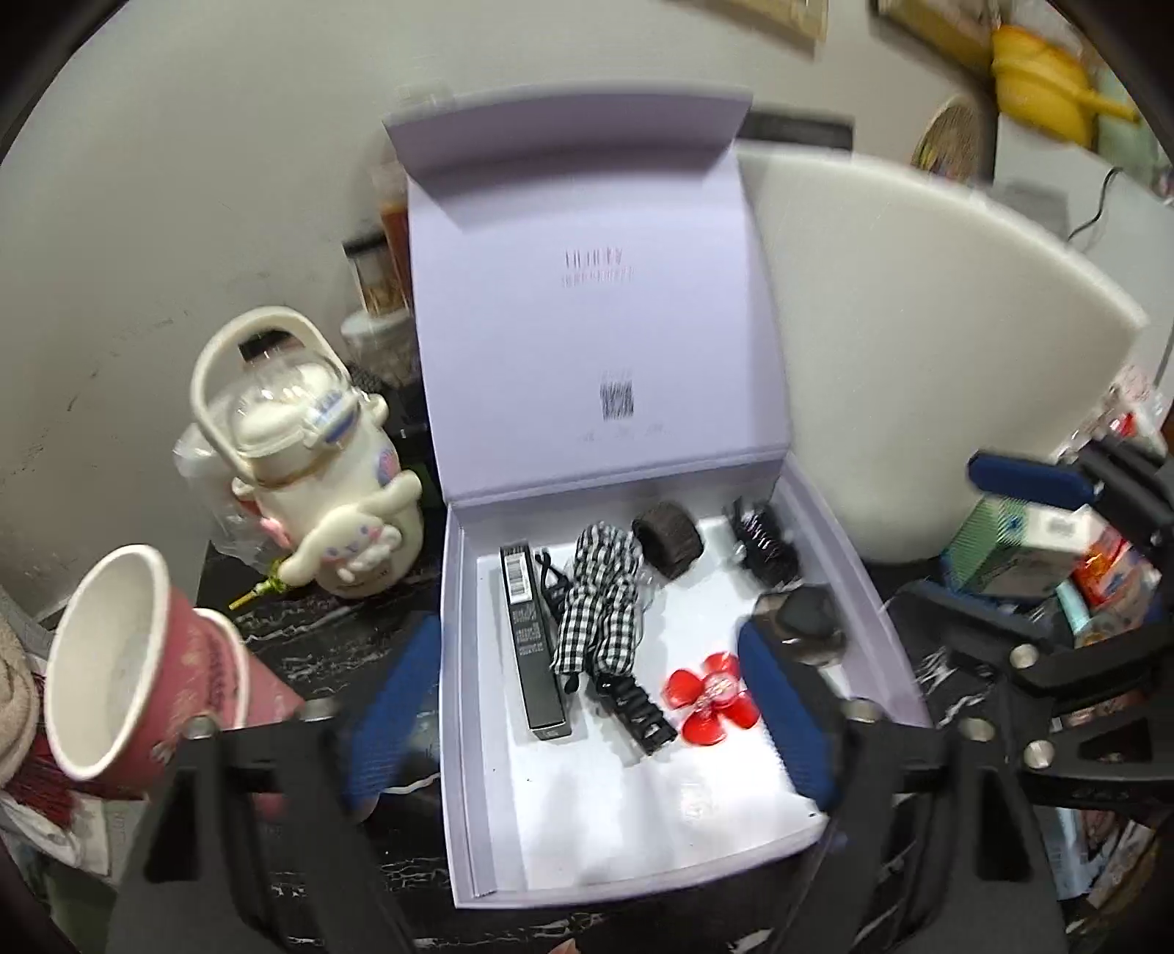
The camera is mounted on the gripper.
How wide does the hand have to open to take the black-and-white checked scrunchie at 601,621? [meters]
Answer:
0.037
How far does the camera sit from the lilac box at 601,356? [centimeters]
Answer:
25.6
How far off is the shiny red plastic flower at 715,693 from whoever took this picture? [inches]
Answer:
8.0
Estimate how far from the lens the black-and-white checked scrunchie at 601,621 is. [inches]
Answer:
8.6
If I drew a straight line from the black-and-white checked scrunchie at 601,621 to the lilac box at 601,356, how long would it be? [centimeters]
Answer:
14.9
